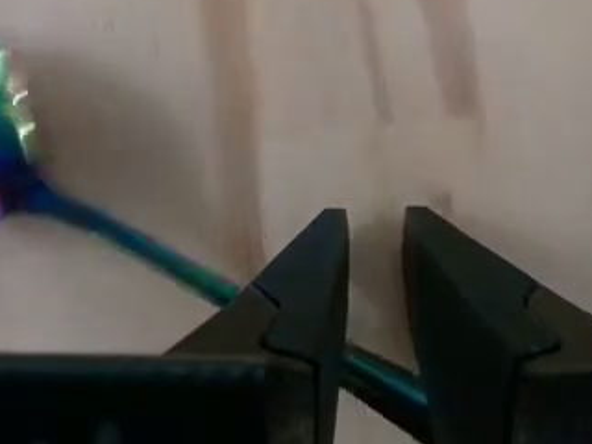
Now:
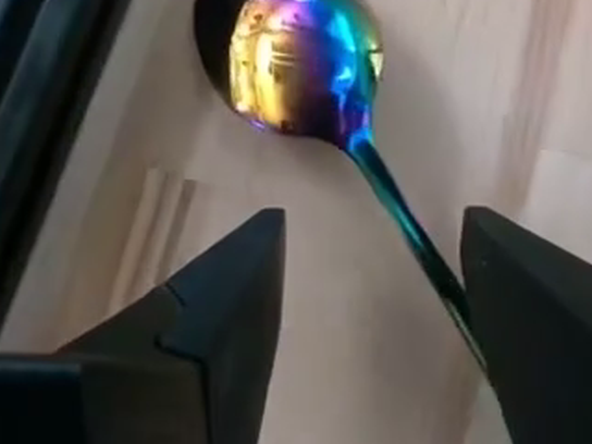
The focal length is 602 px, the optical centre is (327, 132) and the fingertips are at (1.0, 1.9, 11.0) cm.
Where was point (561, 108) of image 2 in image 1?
[267, 82]
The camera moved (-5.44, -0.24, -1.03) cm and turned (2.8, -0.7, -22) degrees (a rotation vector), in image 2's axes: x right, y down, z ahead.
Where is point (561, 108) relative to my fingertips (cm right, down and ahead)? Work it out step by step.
In image 1: (267, 82)
Lens distortion: small
Without the rotation = (267, 82) rotated by (-2.8, 0.7, 22) degrees = (292, 94)
Shift in x = 292 - 561 = -269 px
Pixels from centre = 292 - 327 = -35 px
Depth = (focal length × move right - pixels from centre × move ahead) / shift = (602 × (-5.44) - (-35) × (-1.03)) / (-269) = (-3274.88 - 36.05) / (-269) = -3310.93 / (-269) = 12.3 cm
Right of the camera = (x - centre x) × depth / focal length = (561 - 327) × 12.3 / 602 = 4.8 cm
Down from the camera = (y - centre y) × depth / focal length = (108 - 132) × 12.3 / 602 = -0.5 cm
From the fingertips = (right, down, depth) - fingertips = (4.8, -0.5, 12.3) - (1.0, 1.9, 11.0) = (3.8, -2.4, 1.3) cm
Between the fingers? no
